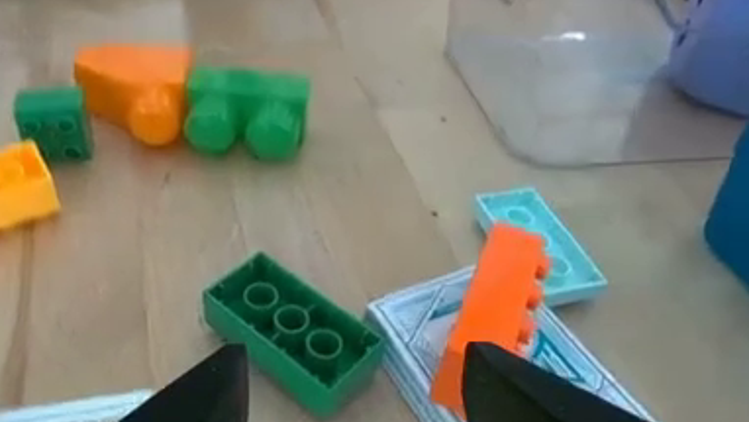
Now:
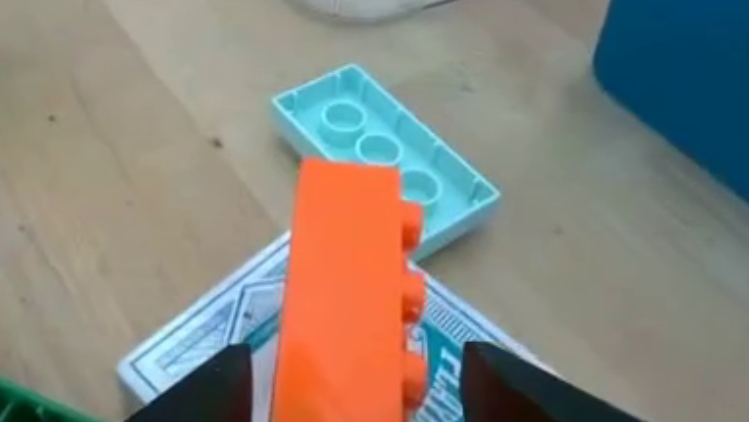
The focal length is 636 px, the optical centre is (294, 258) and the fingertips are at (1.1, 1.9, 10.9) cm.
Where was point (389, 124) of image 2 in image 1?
[547, 228]
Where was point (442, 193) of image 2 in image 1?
[570, 272]
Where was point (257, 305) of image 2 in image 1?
[448, 296]
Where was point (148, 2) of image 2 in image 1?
[407, 124]
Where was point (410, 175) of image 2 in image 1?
[552, 258]
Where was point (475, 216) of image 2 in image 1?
[588, 290]
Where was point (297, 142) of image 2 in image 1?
[485, 224]
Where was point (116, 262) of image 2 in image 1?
[364, 261]
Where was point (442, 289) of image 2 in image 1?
[556, 317]
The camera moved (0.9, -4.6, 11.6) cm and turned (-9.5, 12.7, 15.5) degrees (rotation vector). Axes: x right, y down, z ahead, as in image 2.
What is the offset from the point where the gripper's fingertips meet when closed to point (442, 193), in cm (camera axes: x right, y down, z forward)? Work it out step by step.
Same point in image 1: (570, 272)
Lens distortion: small
Corrected for the turn = (570, 272) rotated by (9.5, -12.7, -15.5) degrees = (400, 117)
Parallax in y = 117 − 193 = -76 px
Pixels from centre = 117 − 258 = -141 px
Depth = (focal length × move down − pixels from centre × move ahead) / parallax = (636 × (-4.6) − (-141) × 11.6) / (-76) = (-2925.6 − (-1635.6)) / (-76) = -1290 / (-76) = 17.0 cm
Right of the camera = (x − centre x) × depth / focal length = (442 − 294) × 17.0 / 636 = 4.0 cm
Down from the camera = (y − centre y) × depth / focal length = (193 − 258) × 17.0 / 636 = -1.7 cm
From the fingertips = (right, down, depth) − fingertips = (4.0, -1.7, 17.0) − (1.1, 1.9, 10.9) = (2.9, -3.6, 6.1) cm
If I closed now, would that point be between the fingertips? no
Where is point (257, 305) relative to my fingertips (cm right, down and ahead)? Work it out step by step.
Same point in image 1: (448, 296)
Lens distortion: small
Corrected for the turn = (448, 296) rotated by (9.5, -12.7, -15.5) degrees = (296, 169)
Parallax in y = 169 − 305 = -136 px
Pixels from centre = 169 − 258 = -89 px
Depth = (focal length × move down − pixels from centre × move ahead) / parallax = (636 × (-4.6) − (-89) × 11.6) / (-136) = (-2925.6 − (-1032.4)) / (-136) = -1893.2 / (-136) = 13.9 cm
Right of the camera = (x − centre x) × depth / focal length = (257 − 294) × 13.9 / 636 = -0.8 cm
Down from the camera = (y − centre y) × depth / focal length = (305 − 258) × 13.9 / 636 = 1.0 cm
From the fingertips = (right, down, depth) − fingertips = (-0.8, 1.0, 13.9) − (1.1, 1.9, 10.9) = (-1.9, -0.9, 3.0) cm
If I closed now, would that point be between the fingertips? no
